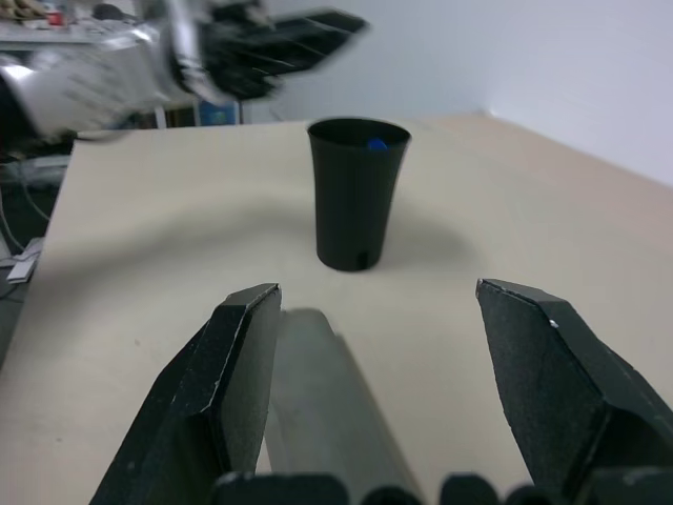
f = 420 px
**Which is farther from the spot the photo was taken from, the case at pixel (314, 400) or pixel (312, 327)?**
pixel (312, 327)

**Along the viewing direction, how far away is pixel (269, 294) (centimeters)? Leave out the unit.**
9.0

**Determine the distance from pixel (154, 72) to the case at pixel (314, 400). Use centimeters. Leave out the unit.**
24.2

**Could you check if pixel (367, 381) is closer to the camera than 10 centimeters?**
No

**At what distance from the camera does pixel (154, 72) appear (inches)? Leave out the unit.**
11.2

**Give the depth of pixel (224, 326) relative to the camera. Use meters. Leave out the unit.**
0.073

